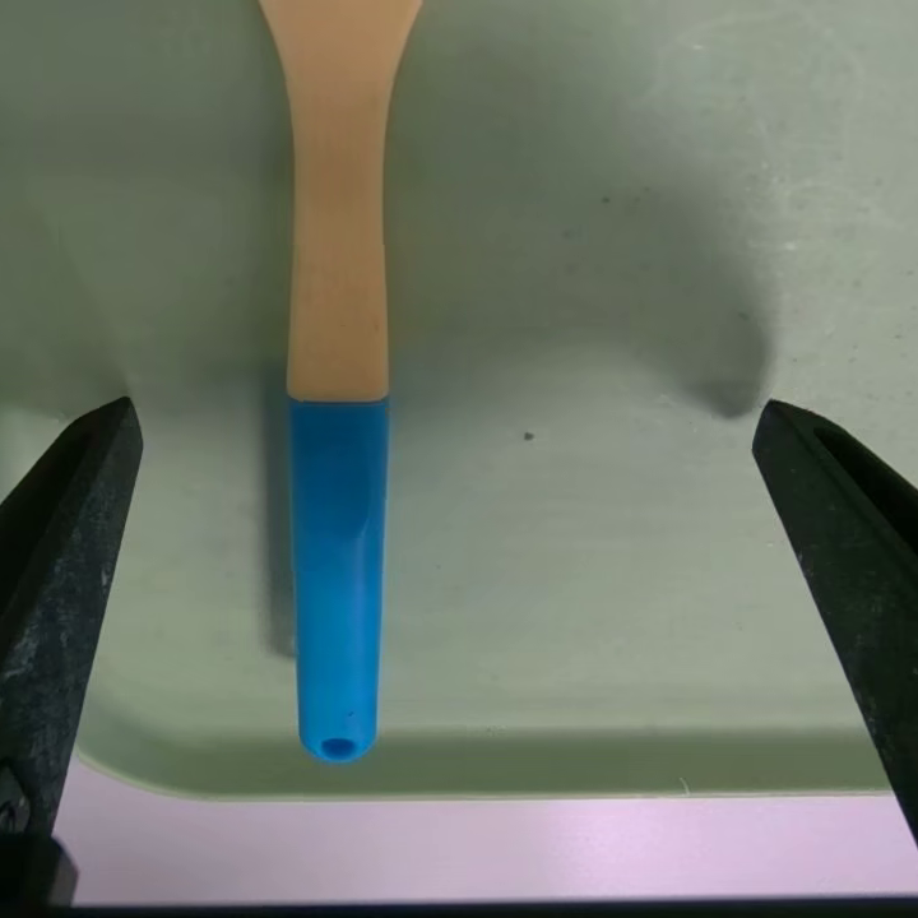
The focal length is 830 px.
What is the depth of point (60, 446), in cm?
10.6
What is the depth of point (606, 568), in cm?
15.1
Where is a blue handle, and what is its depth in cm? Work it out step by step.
Location: (338, 509)
Edge pixels: (293, 580), (383, 580)
Size in the image = 383 − 293 = 90 px
True size ≈ 1.4 cm
Distance from the camera = focal length × true size / size in the image = 830 × 1.4 / 90 = 12.9 cm
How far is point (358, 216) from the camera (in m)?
0.10
